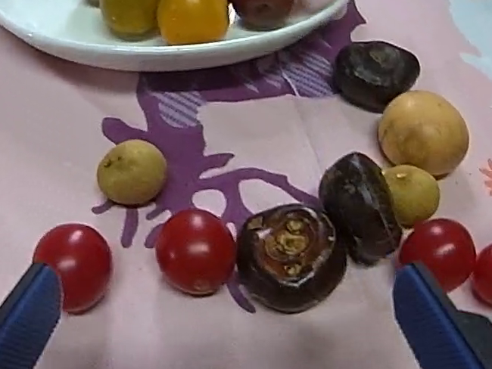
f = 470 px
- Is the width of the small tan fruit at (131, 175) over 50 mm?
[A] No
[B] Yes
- [A] No
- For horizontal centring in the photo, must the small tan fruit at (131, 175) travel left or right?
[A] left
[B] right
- [B] right
